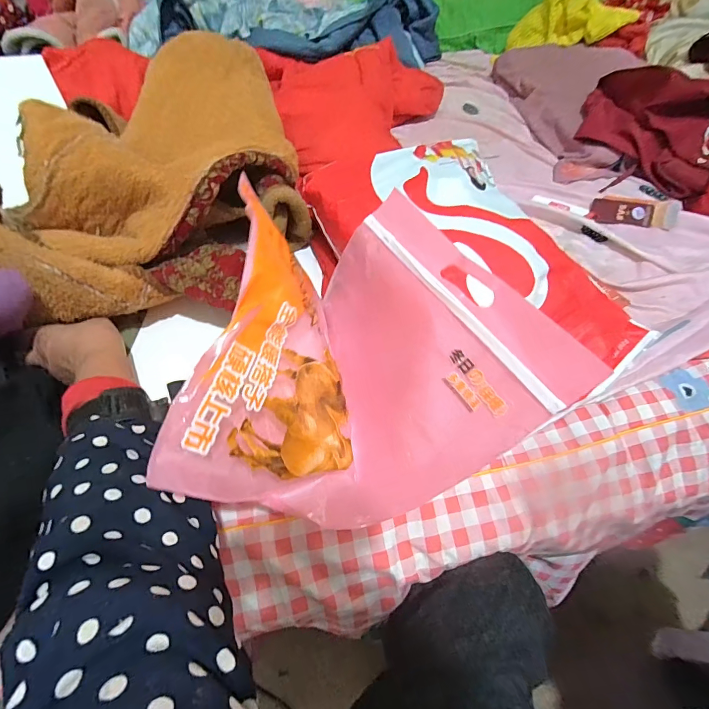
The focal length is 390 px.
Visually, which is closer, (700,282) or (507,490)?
(507,490)

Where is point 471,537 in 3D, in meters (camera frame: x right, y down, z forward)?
(0.113, 0.176, 0.374)

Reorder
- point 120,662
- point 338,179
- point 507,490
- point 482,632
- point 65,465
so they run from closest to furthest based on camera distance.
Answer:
point 120,662 → point 65,465 → point 482,632 → point 507,490 → point 338,179

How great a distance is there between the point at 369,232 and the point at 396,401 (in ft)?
0.66

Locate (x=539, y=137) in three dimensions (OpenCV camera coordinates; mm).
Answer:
(421, -492, 880)

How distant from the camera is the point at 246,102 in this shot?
55.5cm

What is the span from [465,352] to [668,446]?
271 mm

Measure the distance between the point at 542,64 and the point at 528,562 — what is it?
123.0cm

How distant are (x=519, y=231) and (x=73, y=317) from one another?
0.51 metres

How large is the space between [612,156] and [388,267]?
25.00 inches

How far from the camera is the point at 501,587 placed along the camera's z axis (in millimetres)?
354

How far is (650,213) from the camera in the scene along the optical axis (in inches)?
25.05

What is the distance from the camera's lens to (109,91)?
66.3 centimetres

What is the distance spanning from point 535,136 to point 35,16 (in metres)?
1.18

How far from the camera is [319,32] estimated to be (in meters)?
1.01

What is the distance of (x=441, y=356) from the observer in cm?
35.9

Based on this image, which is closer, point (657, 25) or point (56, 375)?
point (56, 375)

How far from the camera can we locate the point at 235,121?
538 millimetres

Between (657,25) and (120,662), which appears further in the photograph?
(657,25)

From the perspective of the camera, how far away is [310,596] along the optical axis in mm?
347

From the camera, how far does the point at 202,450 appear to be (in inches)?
10.05

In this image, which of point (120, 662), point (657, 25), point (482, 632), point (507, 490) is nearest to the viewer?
point (120, 662)

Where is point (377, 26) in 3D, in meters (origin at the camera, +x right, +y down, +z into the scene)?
(0.058, -0.847, 1.000)
